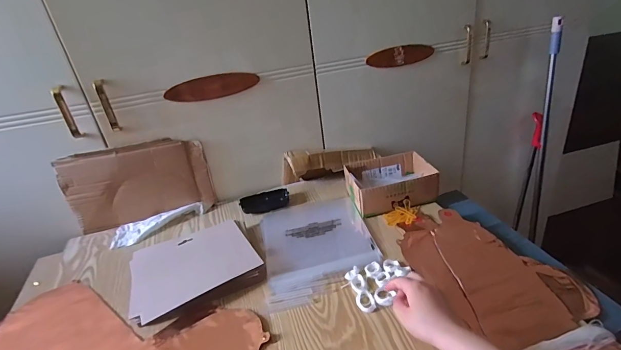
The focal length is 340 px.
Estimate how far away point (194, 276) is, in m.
0.593
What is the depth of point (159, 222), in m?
0.721
